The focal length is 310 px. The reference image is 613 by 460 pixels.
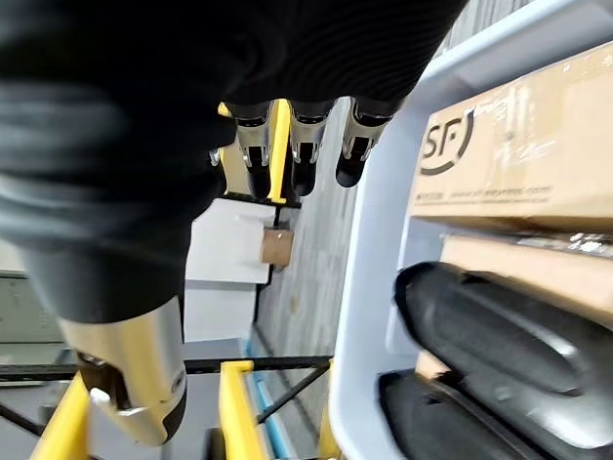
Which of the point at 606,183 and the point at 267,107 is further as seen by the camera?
the point at 606,183

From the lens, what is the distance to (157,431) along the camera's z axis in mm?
84

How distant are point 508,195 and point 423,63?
0.30 meters

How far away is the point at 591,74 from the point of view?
0.921 ft

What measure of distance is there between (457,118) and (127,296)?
17.11 inches

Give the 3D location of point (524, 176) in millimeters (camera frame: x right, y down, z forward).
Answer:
(216, -53, 322)

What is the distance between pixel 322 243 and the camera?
141.7 cm

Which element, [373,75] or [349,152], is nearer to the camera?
[373,75]

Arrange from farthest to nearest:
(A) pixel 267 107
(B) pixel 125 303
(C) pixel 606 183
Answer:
(C) pixel 606 183 > (A) pixel 267 107 > (B) pixel 125 303

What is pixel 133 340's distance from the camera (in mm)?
63

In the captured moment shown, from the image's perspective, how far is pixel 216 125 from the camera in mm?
62

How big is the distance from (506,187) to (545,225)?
5.8 cm

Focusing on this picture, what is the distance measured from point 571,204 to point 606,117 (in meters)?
0.07

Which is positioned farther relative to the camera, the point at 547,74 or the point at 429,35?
the point at 547,74

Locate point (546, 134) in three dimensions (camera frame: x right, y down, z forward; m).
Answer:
(0.226, -0.090, 0.308)

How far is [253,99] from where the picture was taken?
0.09 m

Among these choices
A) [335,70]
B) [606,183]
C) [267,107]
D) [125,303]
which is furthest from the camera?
[606,183]

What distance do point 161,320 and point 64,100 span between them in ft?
0.15

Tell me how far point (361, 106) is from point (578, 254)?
33.3 cm

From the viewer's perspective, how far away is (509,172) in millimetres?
335

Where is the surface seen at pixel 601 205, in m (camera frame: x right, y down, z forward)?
(0.241, -0.020, 0.265)

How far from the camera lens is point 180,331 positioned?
0.250 ft

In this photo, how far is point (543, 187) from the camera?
30.5cm
